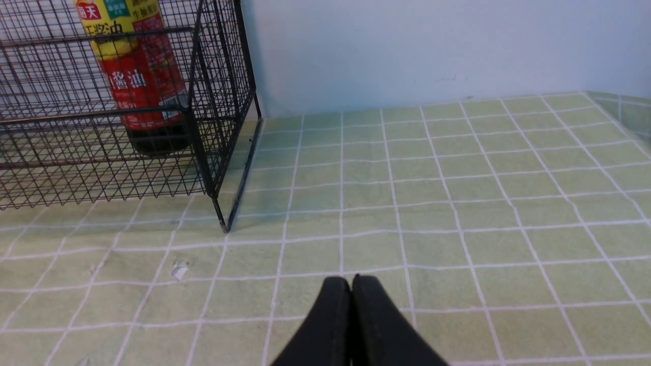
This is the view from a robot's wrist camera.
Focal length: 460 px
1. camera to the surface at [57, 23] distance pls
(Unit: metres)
0.537
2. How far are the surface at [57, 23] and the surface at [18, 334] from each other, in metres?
0.375
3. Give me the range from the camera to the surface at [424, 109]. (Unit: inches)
22.8
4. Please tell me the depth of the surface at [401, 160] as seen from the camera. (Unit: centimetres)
48.5
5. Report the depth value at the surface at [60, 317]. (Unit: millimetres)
339
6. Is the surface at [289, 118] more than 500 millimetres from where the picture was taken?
yes
